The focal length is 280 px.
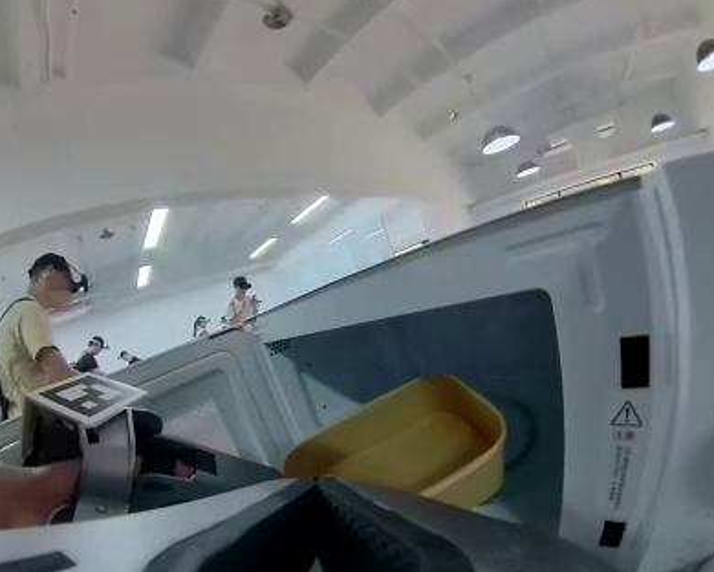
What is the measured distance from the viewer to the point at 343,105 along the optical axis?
13.656 feet

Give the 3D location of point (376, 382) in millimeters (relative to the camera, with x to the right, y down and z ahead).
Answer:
(35, 158, 442)

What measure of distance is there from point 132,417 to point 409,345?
42.2cm

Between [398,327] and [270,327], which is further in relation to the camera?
[398,327]

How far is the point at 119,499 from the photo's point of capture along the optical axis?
78mm

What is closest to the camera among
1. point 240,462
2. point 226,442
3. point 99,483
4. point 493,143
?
point 99,483

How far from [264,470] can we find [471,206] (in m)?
7.749

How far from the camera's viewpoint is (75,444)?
0.090 m

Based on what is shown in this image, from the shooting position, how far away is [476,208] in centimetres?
703.8

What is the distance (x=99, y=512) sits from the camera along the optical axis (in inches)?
2.70

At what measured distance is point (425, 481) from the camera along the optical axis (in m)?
0.180

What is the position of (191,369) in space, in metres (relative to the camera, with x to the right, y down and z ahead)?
(-0.177, 0.084, 0.252)

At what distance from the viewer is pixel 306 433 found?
0.309 m

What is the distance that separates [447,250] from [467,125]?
6670 mm

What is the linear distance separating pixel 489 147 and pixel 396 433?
4.403 meters

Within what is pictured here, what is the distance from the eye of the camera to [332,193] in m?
3.448

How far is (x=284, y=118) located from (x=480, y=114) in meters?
4.059

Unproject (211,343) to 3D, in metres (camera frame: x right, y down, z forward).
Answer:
(-0.159, 0.059, 0.272)

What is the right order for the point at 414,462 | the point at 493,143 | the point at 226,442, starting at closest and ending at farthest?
1. the point at 414,462
2. the point at 226,442
3. the point at 493,143

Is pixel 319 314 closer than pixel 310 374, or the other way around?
pixel 319 314

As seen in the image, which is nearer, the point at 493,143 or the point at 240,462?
the point at 240,462

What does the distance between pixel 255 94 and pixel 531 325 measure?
12.188ft

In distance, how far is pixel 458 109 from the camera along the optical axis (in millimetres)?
4994
